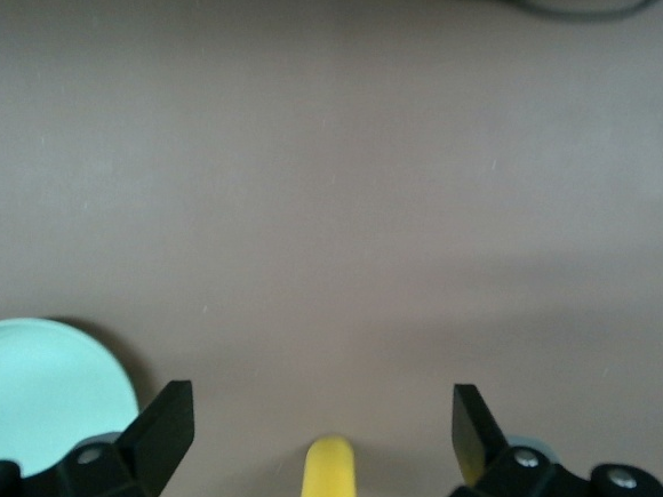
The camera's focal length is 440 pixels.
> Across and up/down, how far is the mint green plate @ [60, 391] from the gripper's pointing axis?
Left: 27.3 centimetres / down: 12.3 centimetres
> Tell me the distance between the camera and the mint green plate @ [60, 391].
42.3 centimetres
